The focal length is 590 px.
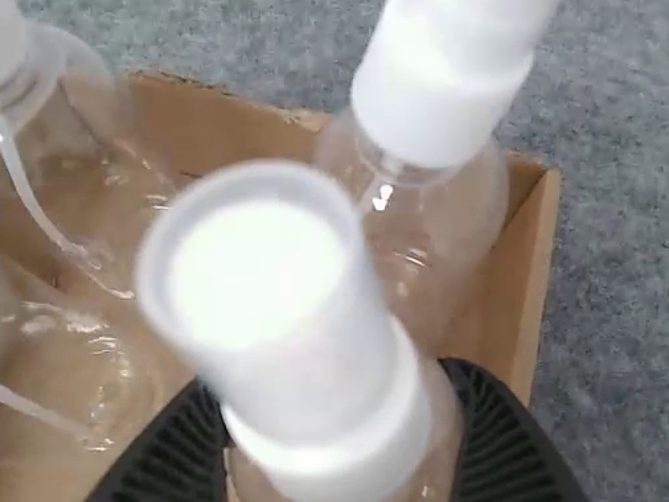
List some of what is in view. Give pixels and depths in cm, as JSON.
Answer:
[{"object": "capped bottle", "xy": [286, 305], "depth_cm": 5.8}]

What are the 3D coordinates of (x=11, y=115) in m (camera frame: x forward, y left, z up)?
(0.115, 0.059, 0.025)

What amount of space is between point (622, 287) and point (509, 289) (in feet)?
0.193

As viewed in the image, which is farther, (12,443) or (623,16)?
(623,16)

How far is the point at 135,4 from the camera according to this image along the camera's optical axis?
10.12 inches

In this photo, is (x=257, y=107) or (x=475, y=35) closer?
(x=475, y=35)

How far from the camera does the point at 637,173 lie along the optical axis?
21.2cm

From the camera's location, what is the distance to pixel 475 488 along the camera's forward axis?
8.9cm

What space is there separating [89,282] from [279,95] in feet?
0.319

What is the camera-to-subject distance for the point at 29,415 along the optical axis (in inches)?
7.20

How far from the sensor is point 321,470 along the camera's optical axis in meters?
0.077

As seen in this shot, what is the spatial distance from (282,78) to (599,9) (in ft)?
0.440

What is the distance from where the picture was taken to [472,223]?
0.112m

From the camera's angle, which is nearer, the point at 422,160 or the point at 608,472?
the point at 422,160

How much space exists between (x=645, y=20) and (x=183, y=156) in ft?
0.631

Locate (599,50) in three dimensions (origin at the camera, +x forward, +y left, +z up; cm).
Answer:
(23.6, -10.6, 8.0)

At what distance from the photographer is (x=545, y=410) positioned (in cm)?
17.9

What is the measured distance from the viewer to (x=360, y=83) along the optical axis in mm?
91
